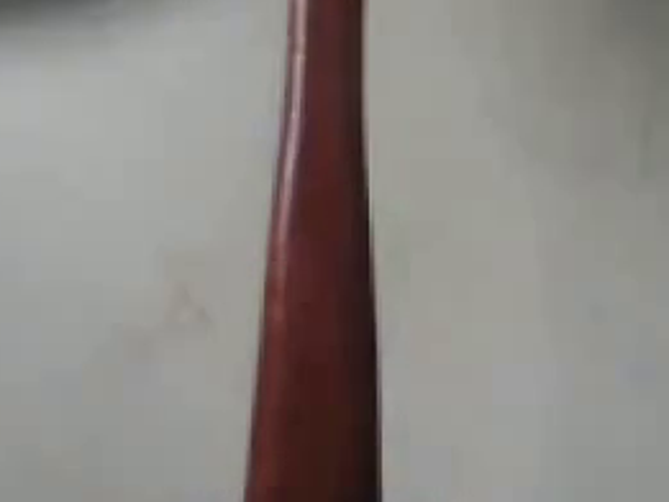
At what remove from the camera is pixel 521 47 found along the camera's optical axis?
0.181 meters

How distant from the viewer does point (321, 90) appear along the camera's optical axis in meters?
0.113

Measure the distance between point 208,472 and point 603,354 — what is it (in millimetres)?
58

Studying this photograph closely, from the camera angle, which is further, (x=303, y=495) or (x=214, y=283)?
(x=214, y=283)

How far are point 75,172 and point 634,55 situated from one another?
0.271 feet

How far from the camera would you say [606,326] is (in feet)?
0.577

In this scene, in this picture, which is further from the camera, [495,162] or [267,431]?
[495,162]

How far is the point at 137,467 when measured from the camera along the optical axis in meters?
0.182

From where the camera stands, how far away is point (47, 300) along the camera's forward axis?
0.186 meters

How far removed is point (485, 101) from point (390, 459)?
0.053 metres

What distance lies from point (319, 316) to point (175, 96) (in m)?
0.086

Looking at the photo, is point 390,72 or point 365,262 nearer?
point 365,262

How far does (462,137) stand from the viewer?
0.181 m

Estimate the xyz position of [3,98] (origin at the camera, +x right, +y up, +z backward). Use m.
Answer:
(-0.050, 0.023, -0.190)

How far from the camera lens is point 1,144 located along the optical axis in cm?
18.9

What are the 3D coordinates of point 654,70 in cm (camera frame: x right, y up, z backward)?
(4.5, 2.5, -17.9)

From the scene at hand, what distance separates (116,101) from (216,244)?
0.026 m

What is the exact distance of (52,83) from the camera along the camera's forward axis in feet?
0.620

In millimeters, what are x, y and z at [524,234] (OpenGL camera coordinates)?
(27, 2, -179)

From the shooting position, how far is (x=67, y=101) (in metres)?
0.189

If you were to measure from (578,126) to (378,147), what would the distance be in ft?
0.093
